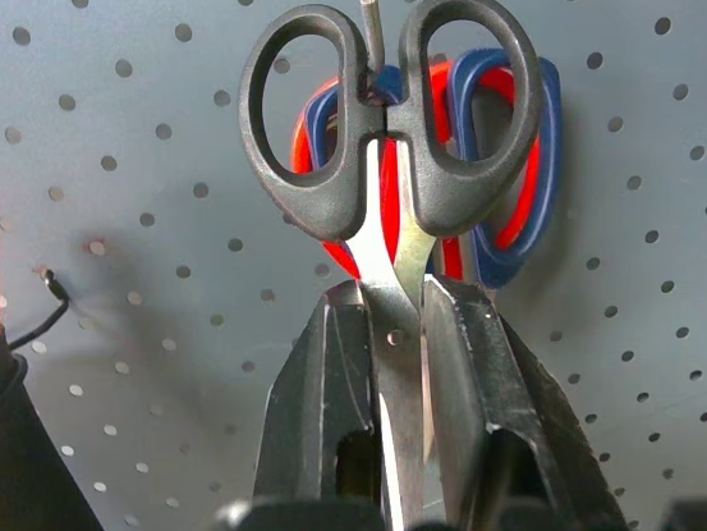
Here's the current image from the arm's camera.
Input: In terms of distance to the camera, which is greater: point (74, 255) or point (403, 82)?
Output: point (74, 255)
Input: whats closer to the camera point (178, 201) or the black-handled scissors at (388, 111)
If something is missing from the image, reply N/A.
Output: black-handled scissors at (388, 111)
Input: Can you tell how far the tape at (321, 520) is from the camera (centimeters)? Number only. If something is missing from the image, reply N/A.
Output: N/A
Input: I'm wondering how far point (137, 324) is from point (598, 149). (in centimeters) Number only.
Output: 20.9
